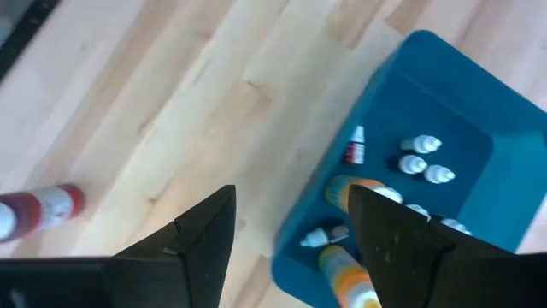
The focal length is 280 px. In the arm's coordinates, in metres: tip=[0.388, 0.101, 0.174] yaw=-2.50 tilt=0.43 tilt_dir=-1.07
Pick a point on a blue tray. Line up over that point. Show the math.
Blue tray: pixel (478, 205)
Where the gripper would land: (270, 181)
Gap right in the picture ≈ 0.226 m
Gap up in the picture ≈ -0.027 m
Picture right, in the arm's axes = (cos(yaw), sin(yaw)) = (cos(-2.50), sin(-2.50)) = (-0.801, -0.598)
Picture up, in the arm's axes = (-sin(yaw), cos(yaw)) = (0.598, -0.801)
Move = gap right · picture right + gap up · picture up = 0.226 · (-0.801, -0.598) + (-0.027) · (0.598, -0.801) = (-0.197, -0.114) m
New position = tip + move = (0.388, 0.101) + (-0.197, -0.114) = (0.191, -0.013) m
Length of the move = √((-0.197)² + (-0.114)²) = 0.228 m
Lined up to begin with (within 0.02 m)? 0.228 ≥ 0.02, so no
